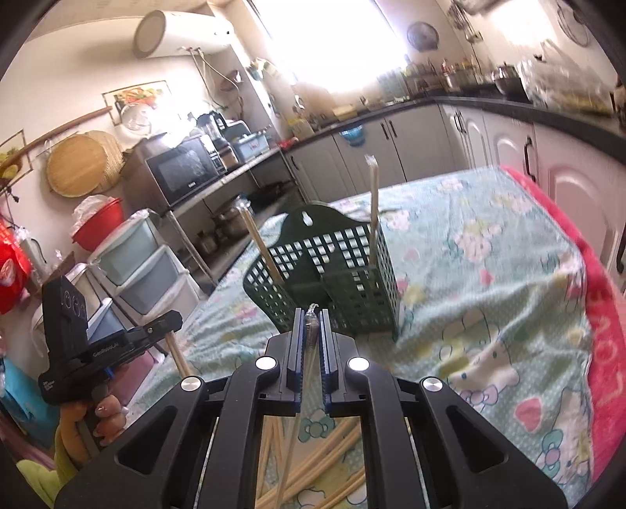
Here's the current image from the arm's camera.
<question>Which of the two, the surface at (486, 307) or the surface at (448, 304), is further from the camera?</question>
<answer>surface at (448, 304)</answer>
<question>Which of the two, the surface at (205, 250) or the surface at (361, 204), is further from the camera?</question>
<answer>surface at (205, 250)</answer>
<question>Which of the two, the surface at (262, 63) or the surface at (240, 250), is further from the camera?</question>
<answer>surface at (262, 63)</answer>
